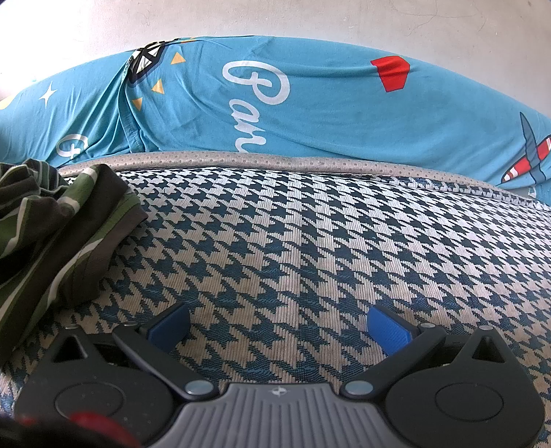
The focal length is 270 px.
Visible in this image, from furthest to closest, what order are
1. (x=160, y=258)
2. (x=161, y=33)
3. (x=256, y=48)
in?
(x=161, y=33)
(x=256, y=48)
(x=160, y=258)

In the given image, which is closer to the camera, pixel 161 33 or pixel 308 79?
pixel 308 79

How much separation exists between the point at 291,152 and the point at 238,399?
11.65 inches

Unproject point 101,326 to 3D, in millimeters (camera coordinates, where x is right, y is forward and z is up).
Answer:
(-108, 135, -61)

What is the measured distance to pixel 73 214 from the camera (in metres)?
0.153

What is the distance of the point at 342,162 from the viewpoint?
0.314 m

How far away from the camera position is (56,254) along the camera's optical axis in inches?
5.29

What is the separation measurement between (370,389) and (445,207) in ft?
0.951

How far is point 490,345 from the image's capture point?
0.061 metres

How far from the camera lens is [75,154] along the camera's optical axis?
1.063 feet

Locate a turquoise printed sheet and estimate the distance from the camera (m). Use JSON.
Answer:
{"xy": [312, 111], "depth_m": 0.301}

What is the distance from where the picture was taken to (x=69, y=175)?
311 mm

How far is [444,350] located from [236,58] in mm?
340

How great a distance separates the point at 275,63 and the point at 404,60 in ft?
0.551

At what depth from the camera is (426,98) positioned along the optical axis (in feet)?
0.942

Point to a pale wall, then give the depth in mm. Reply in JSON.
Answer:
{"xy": [276, 16], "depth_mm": 317}

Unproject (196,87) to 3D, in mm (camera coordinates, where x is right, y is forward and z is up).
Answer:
(-97, 296, 169)

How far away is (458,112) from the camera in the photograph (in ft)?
0.945
